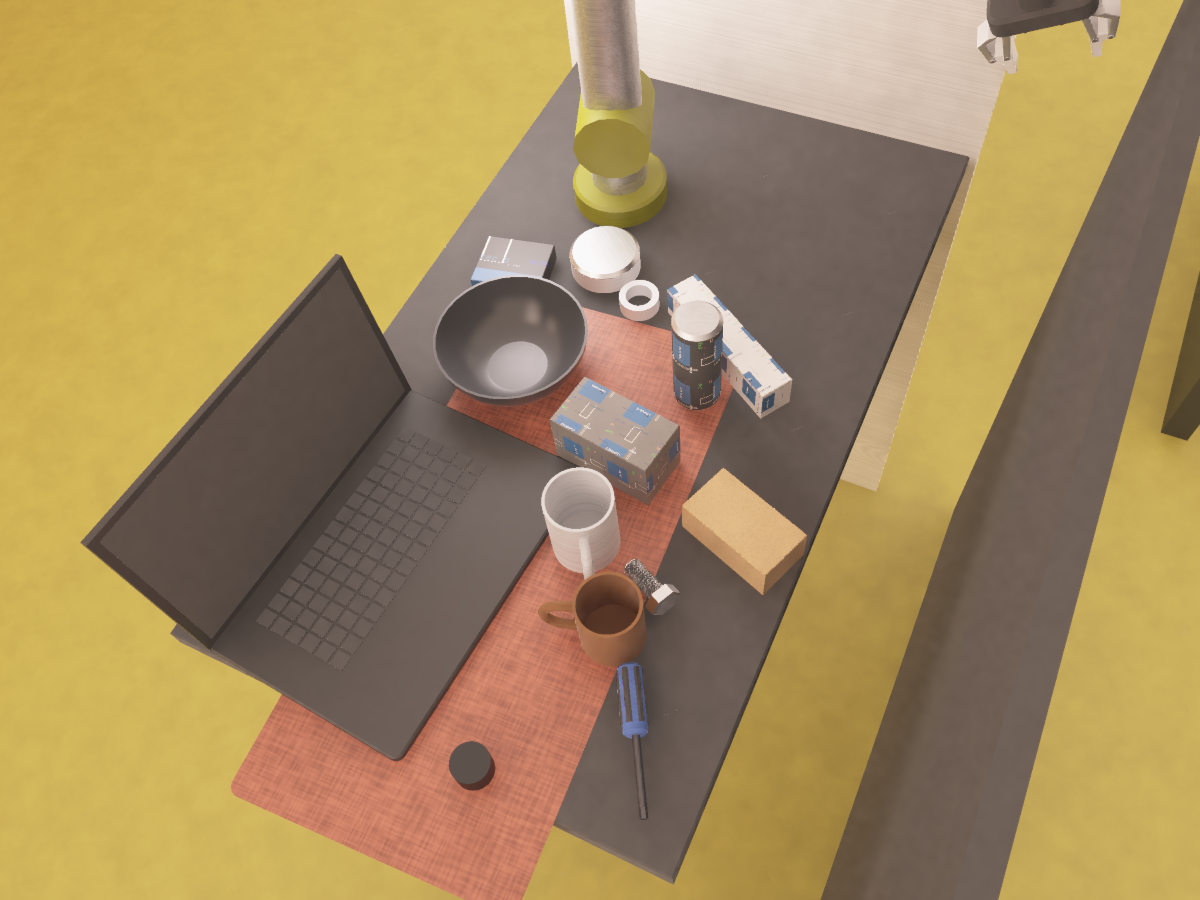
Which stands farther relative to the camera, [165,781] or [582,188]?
[165,781]

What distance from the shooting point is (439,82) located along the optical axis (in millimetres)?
2824

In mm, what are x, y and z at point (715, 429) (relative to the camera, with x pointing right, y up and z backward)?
(127, 23, -1132)

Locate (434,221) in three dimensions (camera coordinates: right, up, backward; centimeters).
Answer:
(-41.1, 56.8, -254.8)

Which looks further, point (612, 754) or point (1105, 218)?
point (1105, 218)

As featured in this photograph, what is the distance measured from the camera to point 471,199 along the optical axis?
101.50 inches

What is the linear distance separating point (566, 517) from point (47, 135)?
2.495m

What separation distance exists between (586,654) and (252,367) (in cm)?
41.9

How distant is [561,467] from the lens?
1.108 meters

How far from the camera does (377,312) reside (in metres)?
2.408

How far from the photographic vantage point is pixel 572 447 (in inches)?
42.86

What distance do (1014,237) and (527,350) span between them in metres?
1.610

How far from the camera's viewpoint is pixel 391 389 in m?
1.145

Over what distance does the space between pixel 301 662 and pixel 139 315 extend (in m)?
1.744

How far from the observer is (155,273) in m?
2.532

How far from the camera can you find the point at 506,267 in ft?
4.088

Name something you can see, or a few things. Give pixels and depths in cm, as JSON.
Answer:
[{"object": "bolt", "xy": [652, 588], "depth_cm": 101.4}]

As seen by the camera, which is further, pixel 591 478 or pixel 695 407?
pixel 695 407
